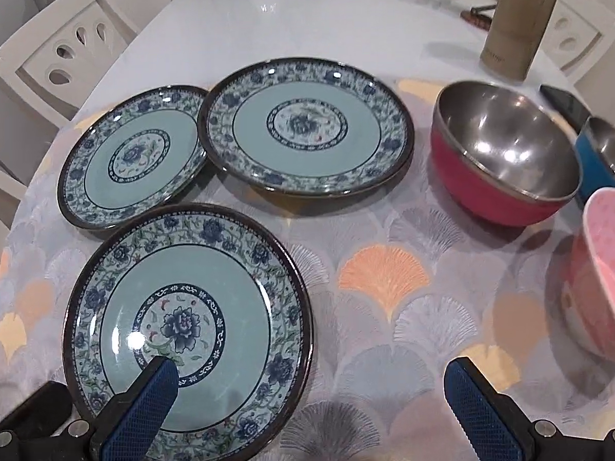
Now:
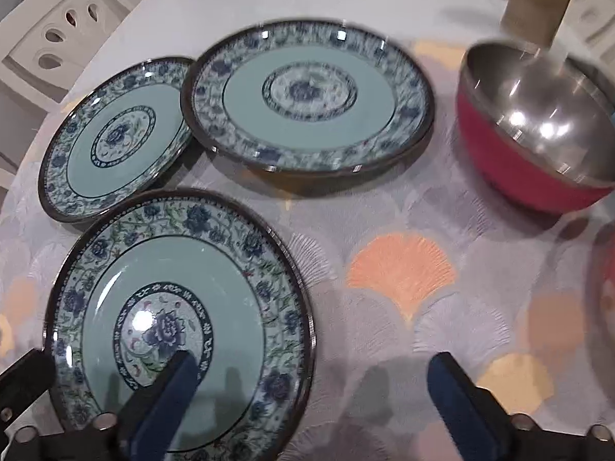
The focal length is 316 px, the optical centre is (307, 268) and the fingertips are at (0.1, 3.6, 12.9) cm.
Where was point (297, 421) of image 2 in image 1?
[297, 400]
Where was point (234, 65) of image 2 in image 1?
[242, 98]
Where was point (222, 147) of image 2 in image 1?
[234, 171]
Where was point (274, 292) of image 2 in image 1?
[278, 291]
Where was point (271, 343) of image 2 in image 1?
[275, 333]
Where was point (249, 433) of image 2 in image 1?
[256, 410]
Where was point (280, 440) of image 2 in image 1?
[282, 416]
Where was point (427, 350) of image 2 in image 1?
[405, 340]
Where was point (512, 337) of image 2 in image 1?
[479, 330]
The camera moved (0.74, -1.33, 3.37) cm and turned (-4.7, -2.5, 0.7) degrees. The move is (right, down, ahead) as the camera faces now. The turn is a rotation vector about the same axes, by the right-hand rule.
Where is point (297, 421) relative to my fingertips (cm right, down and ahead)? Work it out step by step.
In image 1: (297, 400)
Lens distortion: too large to triangulate
Depth by eye ≈ 13.0 cm
Right of the camera ≈ -0.4 cm
Down from the camera ≈ 6.9 cm
From the fingertips = (right, down, depth) − fingertips = (-0.4, 6.9, 13.0) − (0.1, 3.6, 12.9) = (-0.5, 3.3, 0.1) cm
Between the fingers? no
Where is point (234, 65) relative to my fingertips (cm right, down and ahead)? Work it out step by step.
In image 1: (242, 98)
Lens distortion: too large to triangulate
Depth by eye ≈ 20.1 cm
Right of the camera ≈ -5.6 cm
Down from the camera ≈ -15.6 cm
From the fingertips = (right, down, depth) − fingertips = (-5.6, -15.6, 20.1) − (0.1, 3.6, 12.9) = (-5.7, -19.2, 7.2) cm
Between the fingers? no
